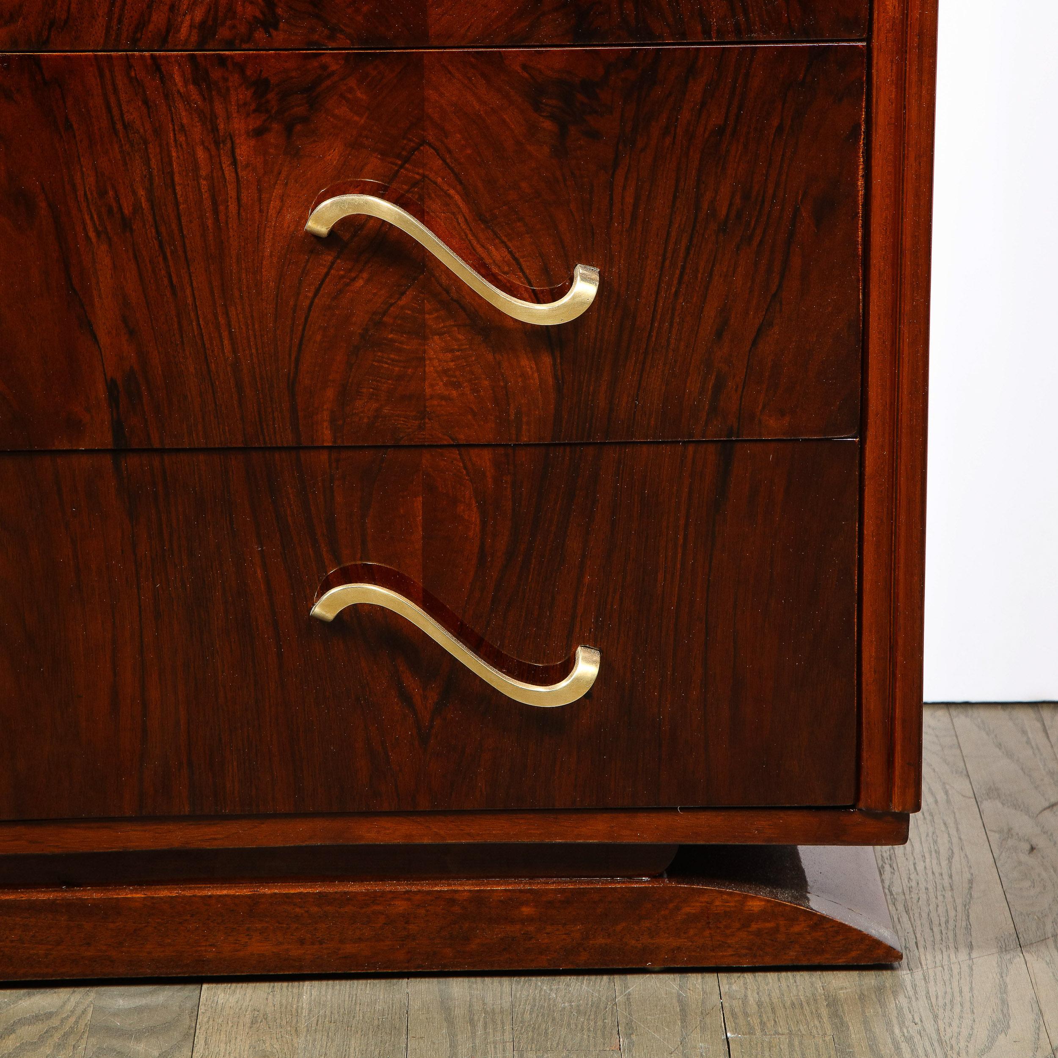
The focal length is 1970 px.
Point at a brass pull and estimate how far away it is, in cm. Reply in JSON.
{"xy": [457, 263], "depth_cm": 97.1}
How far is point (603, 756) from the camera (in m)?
1.051
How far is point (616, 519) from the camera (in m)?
1.022
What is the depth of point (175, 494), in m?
1.014
